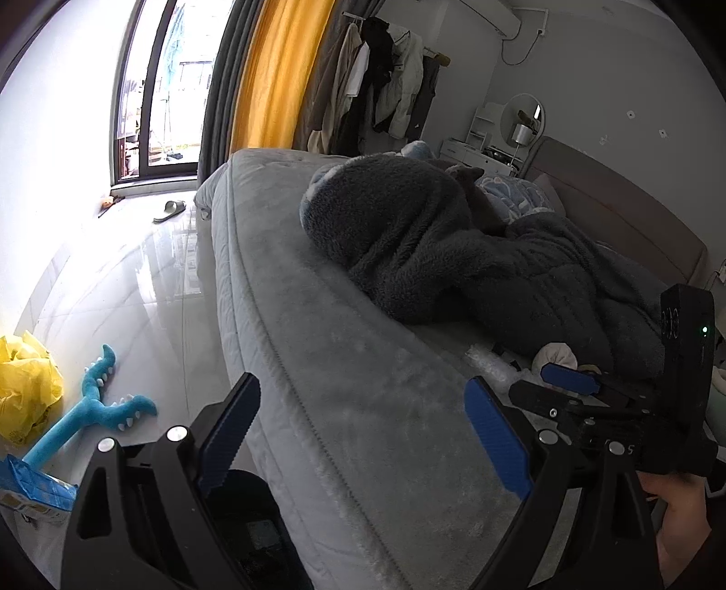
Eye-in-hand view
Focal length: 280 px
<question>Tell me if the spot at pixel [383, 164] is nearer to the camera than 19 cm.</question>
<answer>Nope.</answer>
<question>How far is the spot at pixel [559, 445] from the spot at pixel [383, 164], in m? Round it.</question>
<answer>Roughly 0.33 m.</answer>
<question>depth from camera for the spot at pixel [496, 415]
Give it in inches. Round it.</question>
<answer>It's roughly 3 in from the lens.</answer>
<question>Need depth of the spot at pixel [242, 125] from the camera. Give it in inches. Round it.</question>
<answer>It's about 54 in away.</answer>
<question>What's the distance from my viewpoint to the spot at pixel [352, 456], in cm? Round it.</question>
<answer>19 cm or so.</answer>
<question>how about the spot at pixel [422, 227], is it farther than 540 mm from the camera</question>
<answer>Nope.</answer>
